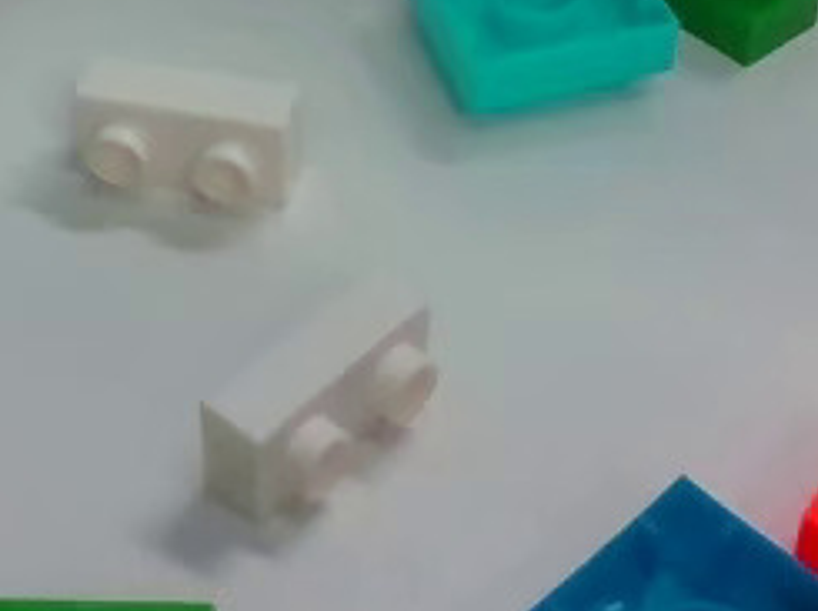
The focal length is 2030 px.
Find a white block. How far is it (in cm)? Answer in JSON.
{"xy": [352, 372], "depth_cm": 24.7}
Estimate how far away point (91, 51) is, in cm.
31.7
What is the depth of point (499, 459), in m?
0.254
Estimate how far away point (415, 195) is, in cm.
29.0
